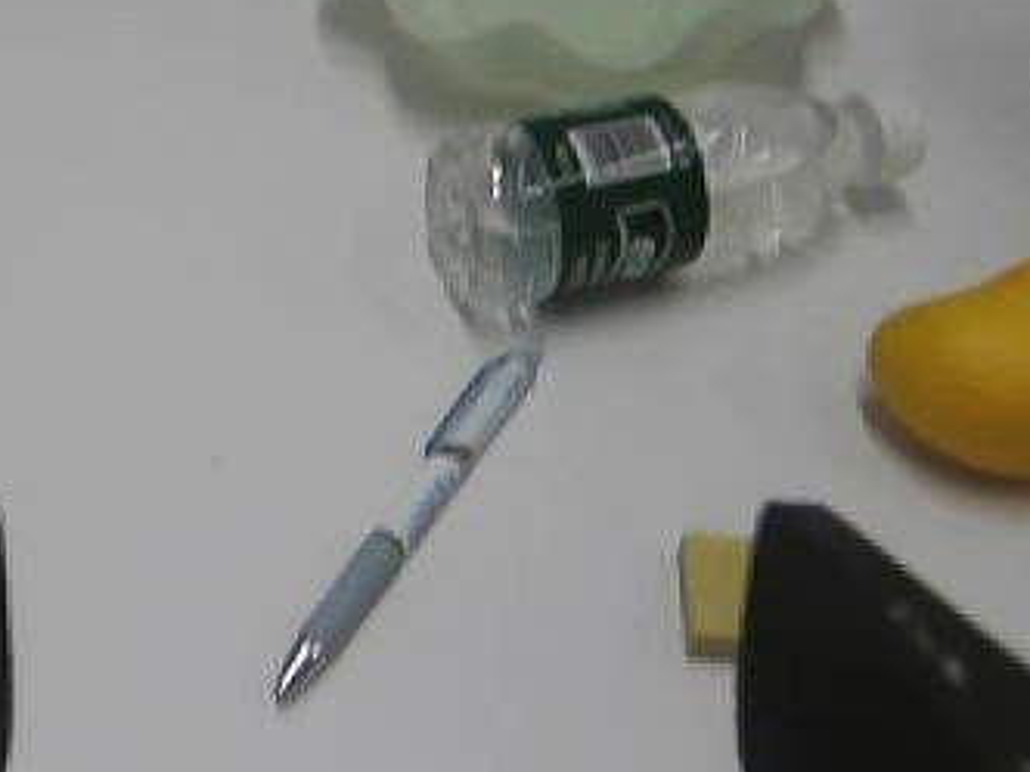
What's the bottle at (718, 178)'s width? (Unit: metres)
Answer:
Somewhere near 0.057m.
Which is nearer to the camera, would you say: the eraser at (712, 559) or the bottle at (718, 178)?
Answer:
It looks like the eraser is nearer.
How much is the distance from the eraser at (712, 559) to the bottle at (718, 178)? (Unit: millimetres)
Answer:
roughly 128mm
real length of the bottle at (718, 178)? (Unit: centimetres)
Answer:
close to 17.5cm
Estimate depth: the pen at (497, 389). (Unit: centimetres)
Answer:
About 48.0cm.
